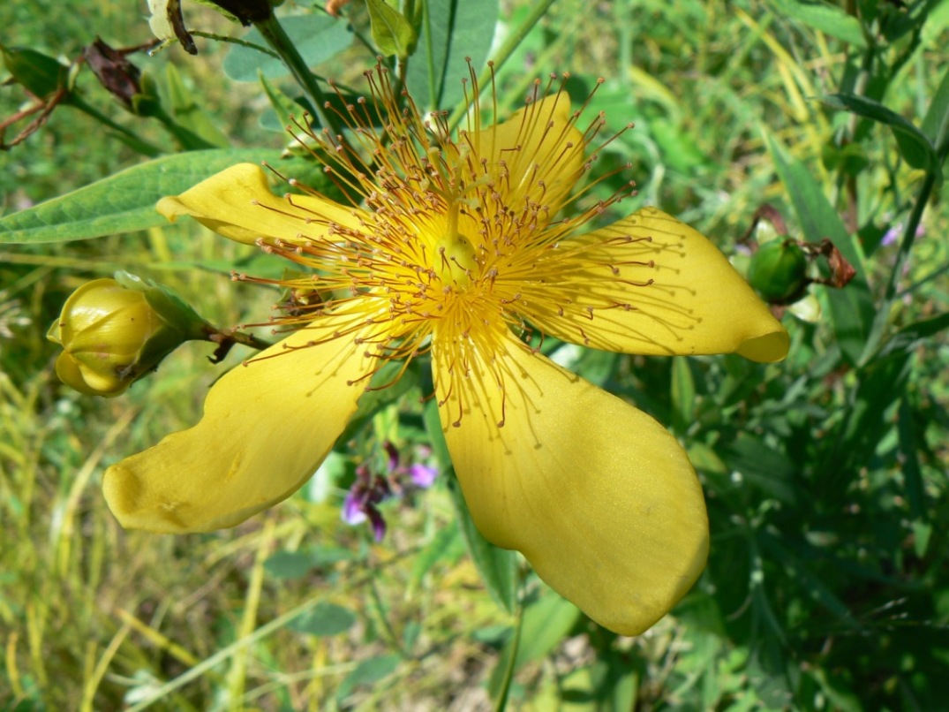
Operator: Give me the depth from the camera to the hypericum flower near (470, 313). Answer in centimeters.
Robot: 11.5
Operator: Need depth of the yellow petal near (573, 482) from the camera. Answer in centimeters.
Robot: 10.3
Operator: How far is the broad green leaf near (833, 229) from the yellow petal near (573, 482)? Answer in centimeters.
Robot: 4.7
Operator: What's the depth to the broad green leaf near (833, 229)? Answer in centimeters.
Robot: 12.2
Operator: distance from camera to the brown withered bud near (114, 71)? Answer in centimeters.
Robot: 11.9
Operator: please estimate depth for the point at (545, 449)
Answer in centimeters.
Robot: 10.6
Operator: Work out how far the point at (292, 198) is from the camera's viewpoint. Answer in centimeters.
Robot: 11.5
